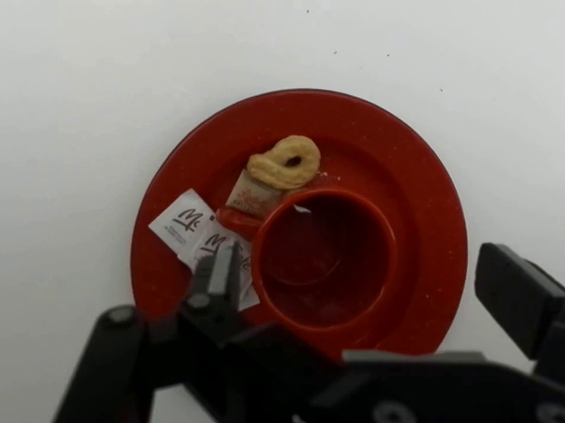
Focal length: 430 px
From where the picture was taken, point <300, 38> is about 32.8 cm away.
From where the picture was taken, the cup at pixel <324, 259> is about 34.4 cm away.
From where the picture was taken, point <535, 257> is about 37.3 cm away.
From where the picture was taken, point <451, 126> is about 35.1 cm away.
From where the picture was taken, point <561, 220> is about 37.2 cm away.
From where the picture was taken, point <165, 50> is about 31.6 cm away.
